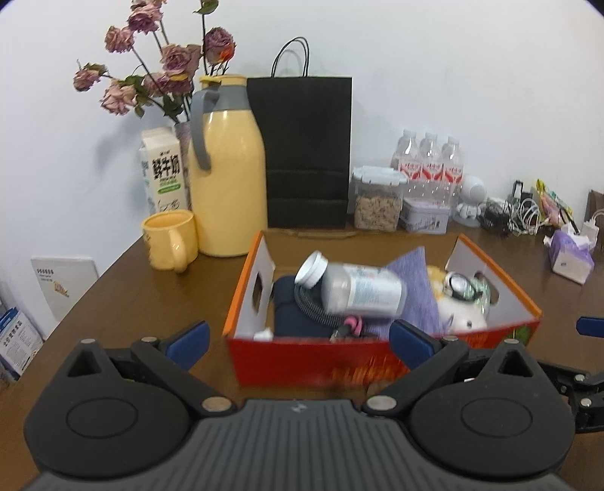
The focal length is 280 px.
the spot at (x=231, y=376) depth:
258 mm
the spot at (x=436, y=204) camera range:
594 mm
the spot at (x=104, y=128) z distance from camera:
599 mm
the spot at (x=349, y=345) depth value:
211 mm
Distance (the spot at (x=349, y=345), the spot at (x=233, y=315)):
101 mm
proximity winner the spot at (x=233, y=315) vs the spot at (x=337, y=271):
The spot at (x=233, y=315)
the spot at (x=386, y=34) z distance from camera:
510 mm
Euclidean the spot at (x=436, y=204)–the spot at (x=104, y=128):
904 mm
